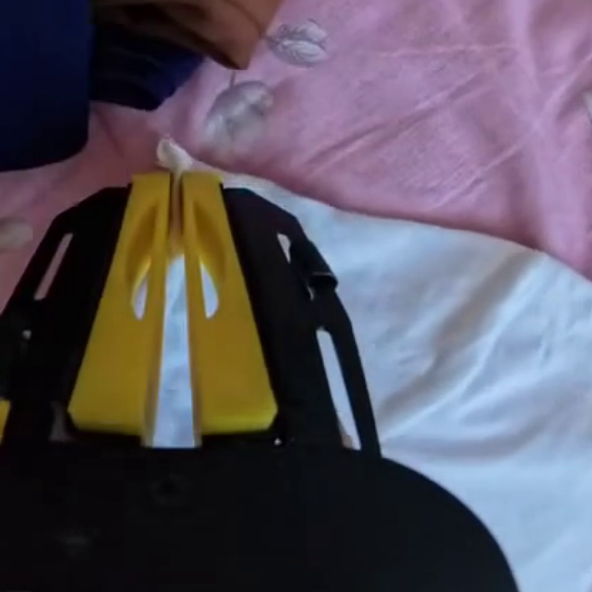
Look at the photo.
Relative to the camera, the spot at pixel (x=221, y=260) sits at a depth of 4in.
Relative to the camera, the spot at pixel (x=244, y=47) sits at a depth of 5in.
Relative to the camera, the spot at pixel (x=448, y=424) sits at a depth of 6in.
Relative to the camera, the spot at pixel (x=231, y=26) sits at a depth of 4in.
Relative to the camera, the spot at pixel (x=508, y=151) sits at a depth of 6in.
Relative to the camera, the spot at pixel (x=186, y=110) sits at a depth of 6in.
